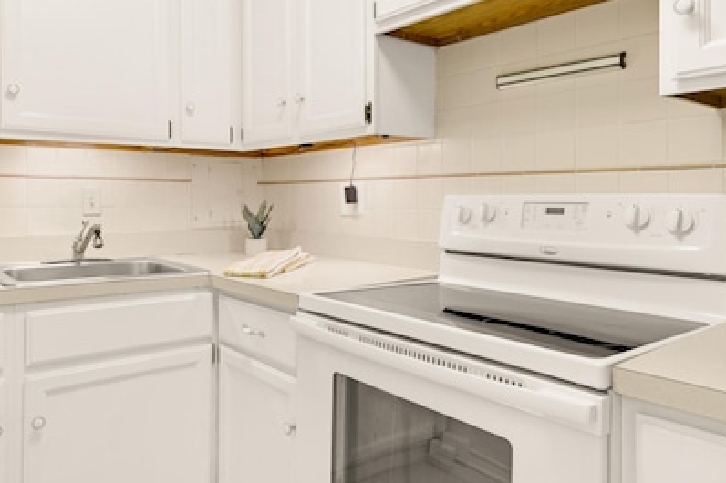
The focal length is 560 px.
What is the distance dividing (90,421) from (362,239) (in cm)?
116

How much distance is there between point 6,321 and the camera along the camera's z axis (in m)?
1.48

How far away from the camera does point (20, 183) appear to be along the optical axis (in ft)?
6.69

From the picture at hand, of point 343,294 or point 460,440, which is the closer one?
point 460,440

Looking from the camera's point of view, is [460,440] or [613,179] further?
[613,179]

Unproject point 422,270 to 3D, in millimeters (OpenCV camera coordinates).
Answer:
(200, 99, 2037)

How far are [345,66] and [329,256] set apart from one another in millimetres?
856

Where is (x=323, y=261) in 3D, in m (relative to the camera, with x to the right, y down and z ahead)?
(-0.17, 0.08, 2.29)

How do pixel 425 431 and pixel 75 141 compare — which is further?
pixel 75 141

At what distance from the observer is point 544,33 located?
1668mm

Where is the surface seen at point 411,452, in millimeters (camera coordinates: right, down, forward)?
(95, 448, 1242)

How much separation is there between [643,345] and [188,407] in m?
1.41

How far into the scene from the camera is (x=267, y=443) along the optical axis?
173 cm

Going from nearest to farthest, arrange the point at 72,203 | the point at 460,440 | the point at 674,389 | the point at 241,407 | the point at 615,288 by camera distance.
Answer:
the point at 674,389 < the point at 460,440 < the point at 615,288 < the point at 241,407 < the point at 72,203

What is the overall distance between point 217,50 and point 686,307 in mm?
1865

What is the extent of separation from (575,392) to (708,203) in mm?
637

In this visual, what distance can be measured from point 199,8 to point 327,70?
0.71 meters

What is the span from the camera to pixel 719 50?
106cm

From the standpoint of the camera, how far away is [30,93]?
1.77 m

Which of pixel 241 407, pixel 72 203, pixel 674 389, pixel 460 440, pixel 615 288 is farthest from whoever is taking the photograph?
pixel 72 203

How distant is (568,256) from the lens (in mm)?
1487

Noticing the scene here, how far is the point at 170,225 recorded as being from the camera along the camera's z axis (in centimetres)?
246

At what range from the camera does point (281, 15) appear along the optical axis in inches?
82.1
